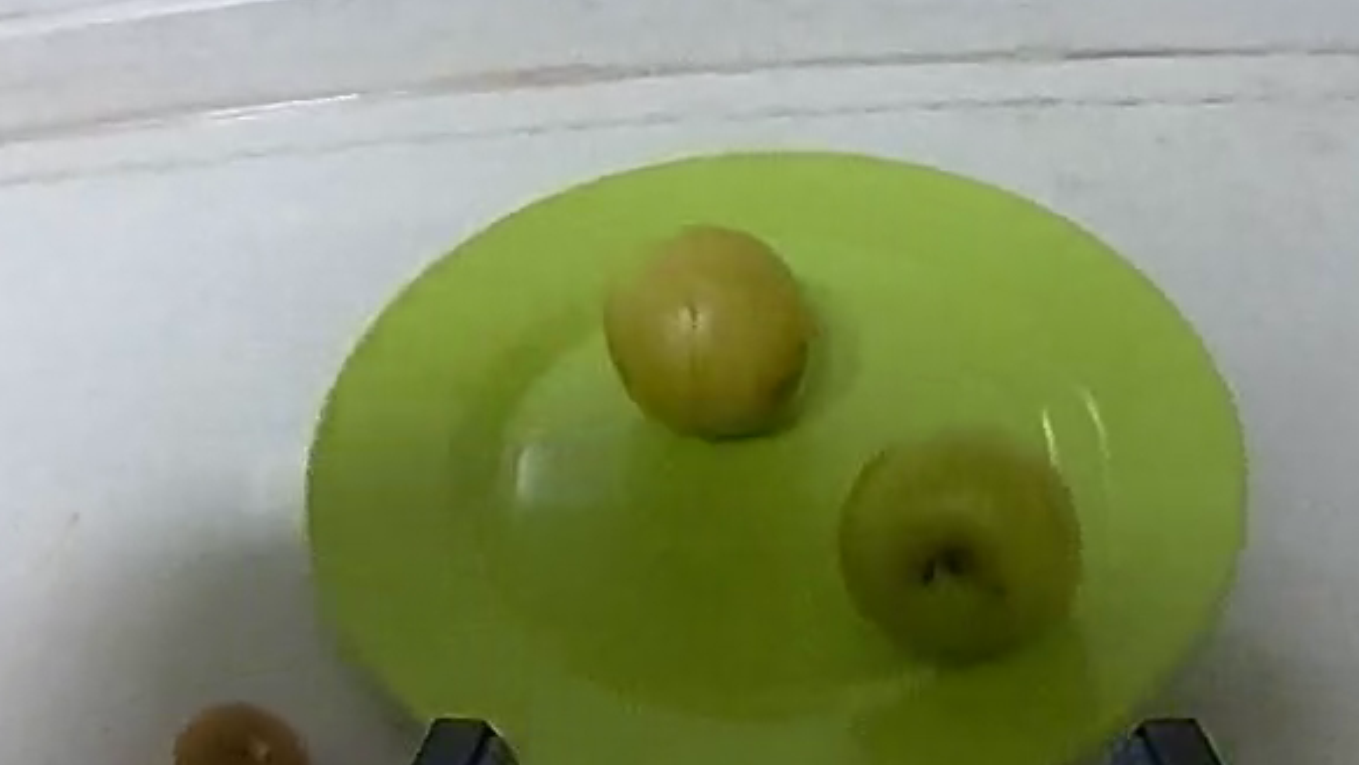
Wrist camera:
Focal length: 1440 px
Question: With pixel x increasing to the right, is the green fruit near (x=953, y=522)'s x-coordinate minus the image centre's x positive or negative?
Answer: positive

Question: If a report wrongly lists one of the green plate near (x=576, y=574) or the green fruit near (x=953, y=522) as the larger, which one does it list?
Answer: the green fruit

Question: Could the robot's hand more easily wrap fully around the green plate near (x=576, y=574) than around the green fruit near (x=953, y=522)?
Answer: no

